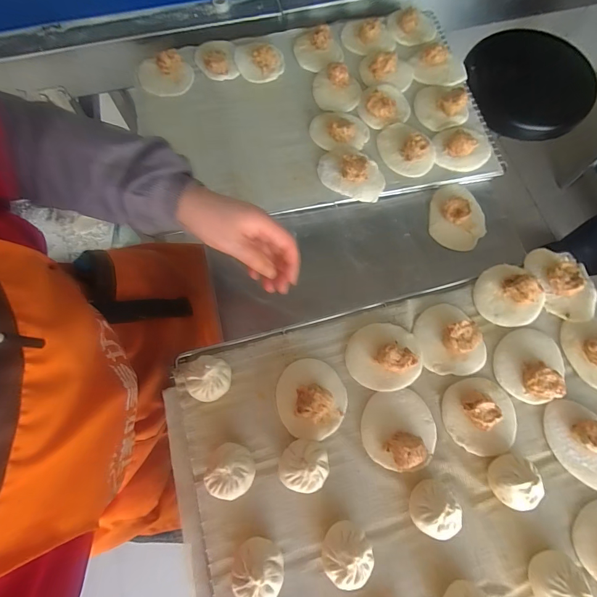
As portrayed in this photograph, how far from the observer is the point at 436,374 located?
0.453 m

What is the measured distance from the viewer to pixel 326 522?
39.1 cm

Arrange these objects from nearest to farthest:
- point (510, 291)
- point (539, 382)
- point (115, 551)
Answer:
point (539, 382), point (510, 291), point (115, 551)

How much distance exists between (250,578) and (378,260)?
429mm

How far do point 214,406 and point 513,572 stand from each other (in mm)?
387

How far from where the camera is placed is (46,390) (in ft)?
0.769

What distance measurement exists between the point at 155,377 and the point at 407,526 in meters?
0.364

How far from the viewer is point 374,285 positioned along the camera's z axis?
0.514 metres

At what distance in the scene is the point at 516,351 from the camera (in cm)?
45.9

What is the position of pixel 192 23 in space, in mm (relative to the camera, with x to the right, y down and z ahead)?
(-210, -545, 681)

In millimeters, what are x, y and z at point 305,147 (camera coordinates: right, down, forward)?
(12, -260, 592)

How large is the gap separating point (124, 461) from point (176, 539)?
30.7 cm

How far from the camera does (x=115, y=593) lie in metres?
1.171

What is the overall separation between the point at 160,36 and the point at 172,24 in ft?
0.107

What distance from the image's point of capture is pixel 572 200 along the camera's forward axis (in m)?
1.418

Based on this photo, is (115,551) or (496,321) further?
(115,551)

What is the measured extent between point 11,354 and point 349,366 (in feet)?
1.141

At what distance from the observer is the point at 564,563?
14.49 inches

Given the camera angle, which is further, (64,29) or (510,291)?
(64,29)

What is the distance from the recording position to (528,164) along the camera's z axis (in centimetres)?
144.8

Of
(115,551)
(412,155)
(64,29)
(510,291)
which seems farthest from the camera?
(115,551)

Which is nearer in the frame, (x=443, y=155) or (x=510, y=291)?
(x=510, y=291)

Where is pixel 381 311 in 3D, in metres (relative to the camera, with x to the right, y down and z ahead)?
(0.115, 0.018, 0.479)
